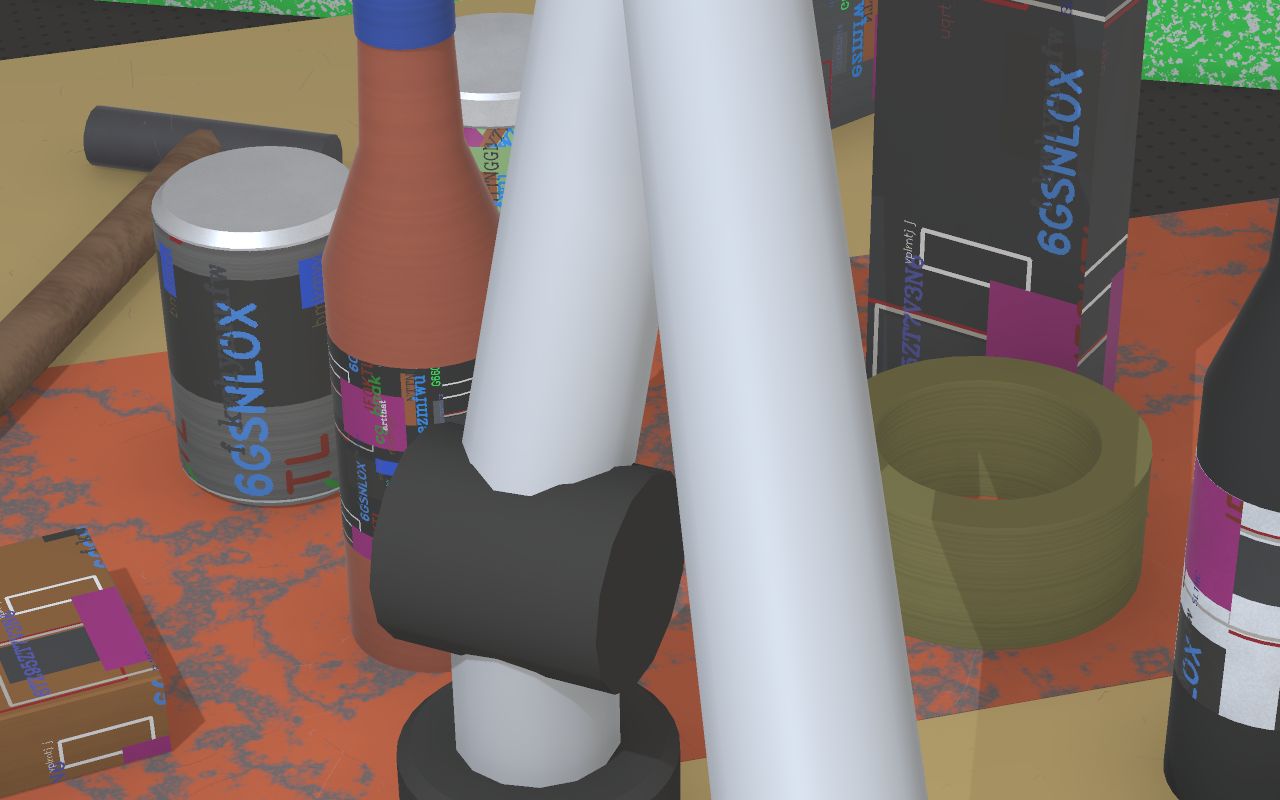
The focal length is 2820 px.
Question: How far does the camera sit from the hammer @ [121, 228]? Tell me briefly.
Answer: That's 113.7 centimetres.

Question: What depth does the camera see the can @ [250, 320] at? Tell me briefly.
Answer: Close to 96.2 centimetres.

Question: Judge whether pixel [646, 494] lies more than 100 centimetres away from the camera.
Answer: no

